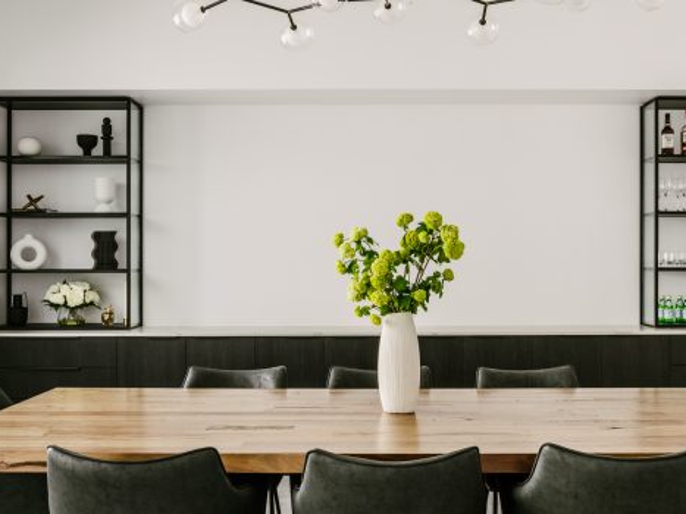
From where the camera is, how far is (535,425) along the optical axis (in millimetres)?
2224

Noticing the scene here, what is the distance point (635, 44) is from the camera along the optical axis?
13.9 ft

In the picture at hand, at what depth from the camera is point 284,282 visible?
4780mm

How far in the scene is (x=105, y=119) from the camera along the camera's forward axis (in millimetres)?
4699

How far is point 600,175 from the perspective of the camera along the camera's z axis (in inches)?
180

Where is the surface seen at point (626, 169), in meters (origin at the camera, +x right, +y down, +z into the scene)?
(1.88, -0.58, 4.55)

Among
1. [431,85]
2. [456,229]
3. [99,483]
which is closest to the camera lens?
[99,483]

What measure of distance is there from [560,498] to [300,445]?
732 mm

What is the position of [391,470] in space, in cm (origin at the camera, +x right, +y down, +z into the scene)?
(12, 53, 176)

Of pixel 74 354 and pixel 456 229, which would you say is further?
pixel 74 354

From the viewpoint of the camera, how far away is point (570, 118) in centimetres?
460

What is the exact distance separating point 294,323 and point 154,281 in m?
0.96

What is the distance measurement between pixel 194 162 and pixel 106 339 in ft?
4.19

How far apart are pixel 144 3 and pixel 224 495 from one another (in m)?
3.50

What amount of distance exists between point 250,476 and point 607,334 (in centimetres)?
255

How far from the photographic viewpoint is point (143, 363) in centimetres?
434

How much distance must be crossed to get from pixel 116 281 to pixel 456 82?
256 cm

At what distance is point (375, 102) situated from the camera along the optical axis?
15.3ft

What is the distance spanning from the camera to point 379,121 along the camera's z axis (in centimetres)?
471

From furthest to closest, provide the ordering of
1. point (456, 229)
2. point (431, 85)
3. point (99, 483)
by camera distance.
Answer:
point (431, 85) → point (456, 229) → point (99, 483)

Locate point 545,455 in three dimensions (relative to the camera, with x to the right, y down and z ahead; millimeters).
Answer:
(527, 517, 1802)

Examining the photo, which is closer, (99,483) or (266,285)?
(99,483)

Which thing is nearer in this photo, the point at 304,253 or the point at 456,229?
the point at 456,229
